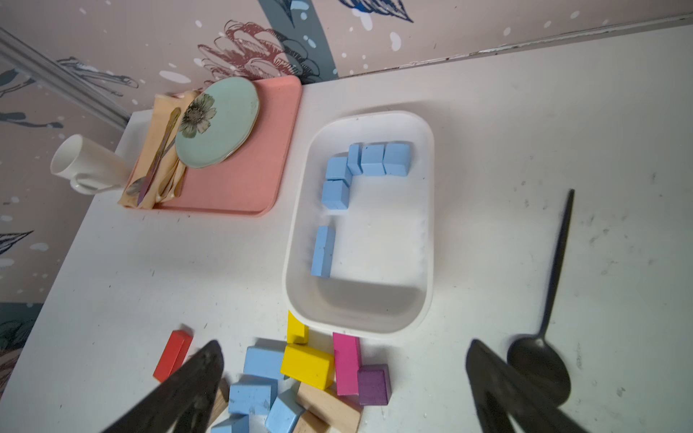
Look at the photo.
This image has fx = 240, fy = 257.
[request] The white tray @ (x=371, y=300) is on the left or the right of the end effector?
1: left 2: right
[reply] 2
[request] Along the line the hand is pointing, how far ahead of the fingertips does the white tray lie?
1: 16.4 cm 2: 9.9 cm 3: 6.0 cm
[reply] 1
[request] Hey, is the black spoon within 13 cm of your fingertips right now?
1: Yes 2: No
[reply] 2
